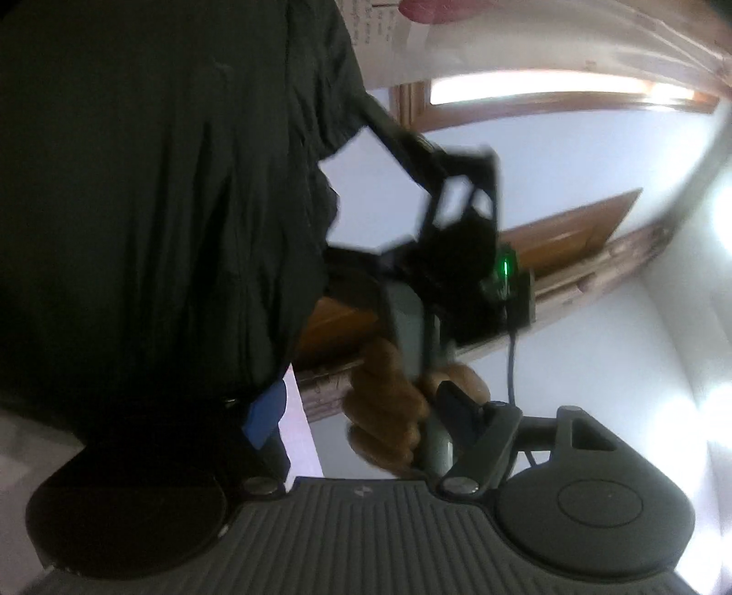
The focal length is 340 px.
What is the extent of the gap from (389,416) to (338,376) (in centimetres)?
106.0

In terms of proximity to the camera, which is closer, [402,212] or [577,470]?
[577,470]

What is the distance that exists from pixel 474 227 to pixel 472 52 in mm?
460

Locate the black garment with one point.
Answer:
[151, 206]

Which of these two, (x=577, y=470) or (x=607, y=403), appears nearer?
(x=577, y=470)

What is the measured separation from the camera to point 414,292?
0.744 feet

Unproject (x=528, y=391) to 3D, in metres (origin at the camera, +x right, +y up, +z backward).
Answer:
(0.735, -0.379, -1.363)

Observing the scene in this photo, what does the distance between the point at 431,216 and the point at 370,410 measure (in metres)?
0.123

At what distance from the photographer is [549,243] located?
1.146 meters

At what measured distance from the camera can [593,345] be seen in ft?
4.757

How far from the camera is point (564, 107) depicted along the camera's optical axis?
0.621 metres

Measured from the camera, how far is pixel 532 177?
81.9 cm

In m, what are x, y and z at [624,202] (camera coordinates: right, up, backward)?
(1.117, 0.445, -1.095)

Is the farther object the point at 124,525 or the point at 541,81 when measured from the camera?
the point at 541,81

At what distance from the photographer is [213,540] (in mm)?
42

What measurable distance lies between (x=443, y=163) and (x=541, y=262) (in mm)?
1290

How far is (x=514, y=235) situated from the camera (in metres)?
1.028

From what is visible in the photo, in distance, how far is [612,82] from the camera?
0.568 metres
